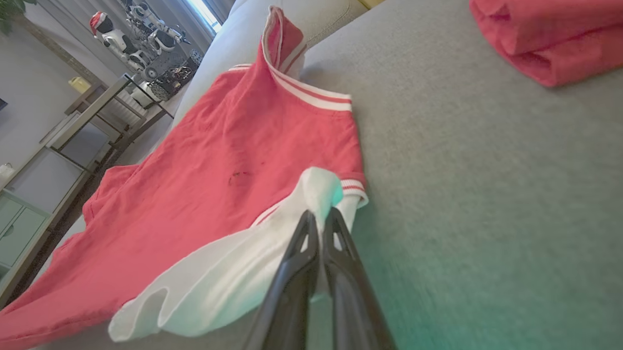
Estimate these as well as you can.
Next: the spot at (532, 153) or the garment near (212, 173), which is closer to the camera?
spot at (532, 153)

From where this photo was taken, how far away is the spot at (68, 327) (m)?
0.19

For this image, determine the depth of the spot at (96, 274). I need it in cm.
23

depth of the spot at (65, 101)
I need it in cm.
274

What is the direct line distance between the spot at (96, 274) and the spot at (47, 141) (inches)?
110

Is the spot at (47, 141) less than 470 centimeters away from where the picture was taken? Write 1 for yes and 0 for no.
1

